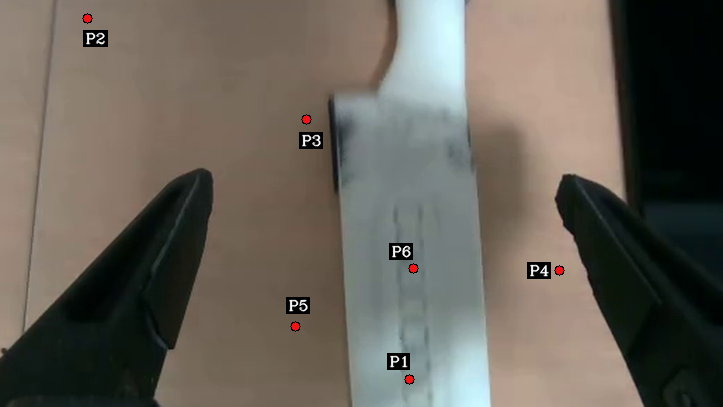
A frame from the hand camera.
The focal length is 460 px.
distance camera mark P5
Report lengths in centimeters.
Approximately 16.0 cm.
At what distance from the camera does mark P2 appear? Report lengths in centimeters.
Around 17.7 cm.
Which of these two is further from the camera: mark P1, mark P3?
Mark P3, by depth.
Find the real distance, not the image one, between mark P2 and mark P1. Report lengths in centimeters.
Roughly 18.2 cm in a straight line.
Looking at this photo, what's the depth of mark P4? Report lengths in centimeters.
17.4 cm, roughly.
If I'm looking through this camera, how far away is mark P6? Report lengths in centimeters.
15.5 cm from the camera.
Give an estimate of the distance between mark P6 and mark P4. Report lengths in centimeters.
approx 6.1 cm
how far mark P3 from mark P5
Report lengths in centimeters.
7.7 cm
